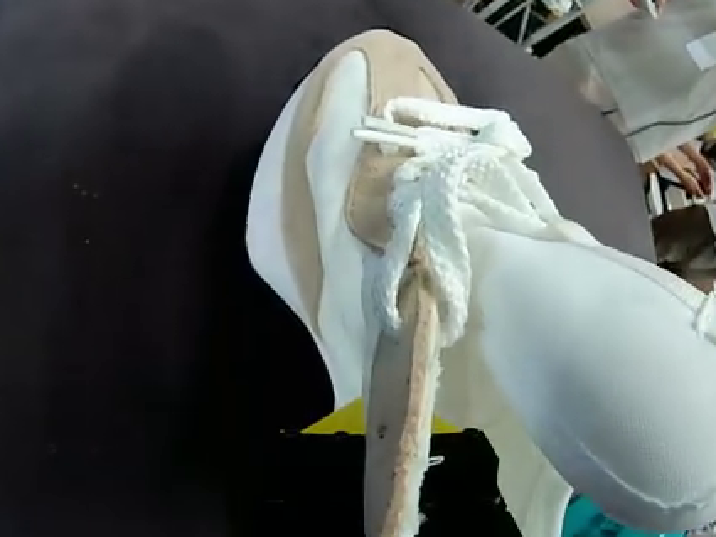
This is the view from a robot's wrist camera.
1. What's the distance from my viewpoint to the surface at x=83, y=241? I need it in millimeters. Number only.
155
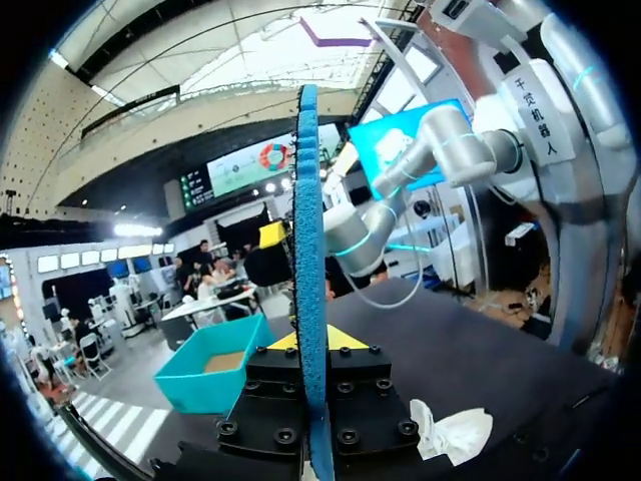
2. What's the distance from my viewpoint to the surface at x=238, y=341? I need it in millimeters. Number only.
733
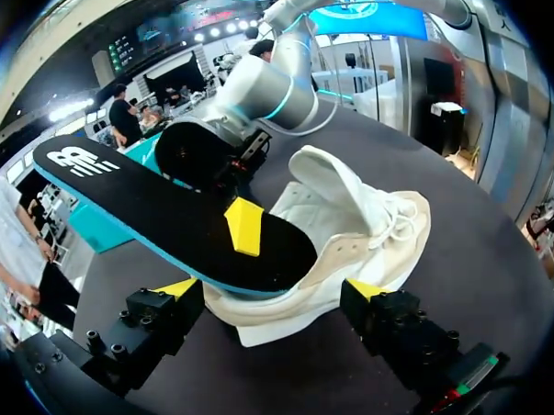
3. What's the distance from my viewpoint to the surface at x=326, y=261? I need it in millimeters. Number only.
127
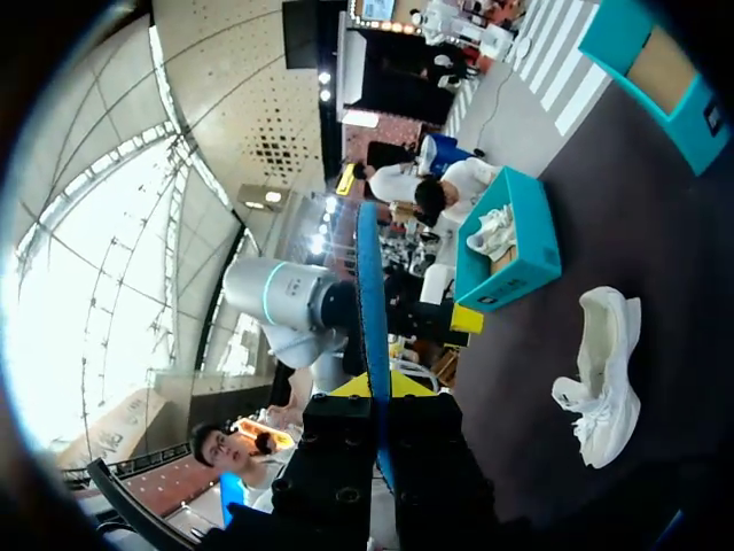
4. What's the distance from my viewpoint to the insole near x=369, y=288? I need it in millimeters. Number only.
84
